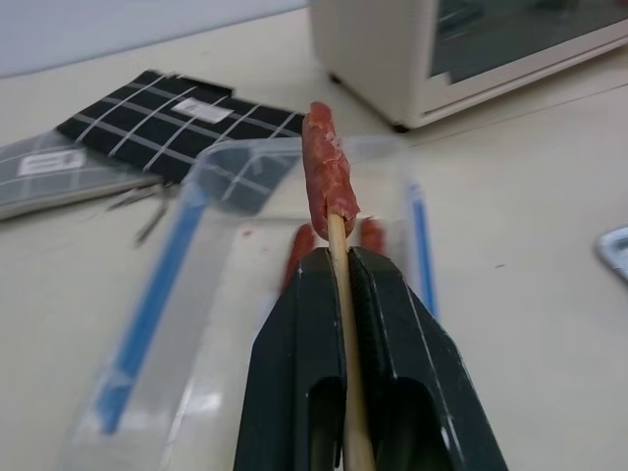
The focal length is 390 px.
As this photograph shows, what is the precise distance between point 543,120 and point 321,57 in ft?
0.69

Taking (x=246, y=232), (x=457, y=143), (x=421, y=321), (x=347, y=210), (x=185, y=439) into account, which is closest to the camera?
(x=421, y=321)

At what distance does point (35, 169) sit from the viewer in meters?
0.32

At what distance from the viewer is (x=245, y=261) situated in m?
0.26

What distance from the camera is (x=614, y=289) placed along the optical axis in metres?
0.22

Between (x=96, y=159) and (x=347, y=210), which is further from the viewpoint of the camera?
(x=96, y=159)

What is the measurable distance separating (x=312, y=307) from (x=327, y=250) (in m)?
0.03

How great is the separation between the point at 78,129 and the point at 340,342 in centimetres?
36.0

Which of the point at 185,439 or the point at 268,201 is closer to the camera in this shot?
the point at 185,439

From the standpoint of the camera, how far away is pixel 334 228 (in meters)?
0.10

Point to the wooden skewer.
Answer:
(344,294)

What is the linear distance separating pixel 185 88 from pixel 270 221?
18.8 cm

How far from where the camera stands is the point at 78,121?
0.34 m

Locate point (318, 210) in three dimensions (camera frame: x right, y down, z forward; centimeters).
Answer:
(0.2, -0.8, 11.2)

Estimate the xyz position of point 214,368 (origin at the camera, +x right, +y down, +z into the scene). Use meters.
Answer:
(-0.054, 0.072, 0.215)

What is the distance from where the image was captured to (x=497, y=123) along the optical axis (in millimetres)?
339

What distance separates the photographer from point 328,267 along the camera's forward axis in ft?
0.27

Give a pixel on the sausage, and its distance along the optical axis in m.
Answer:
[329, 178], 0.118 m

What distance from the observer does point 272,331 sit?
69 millimetres
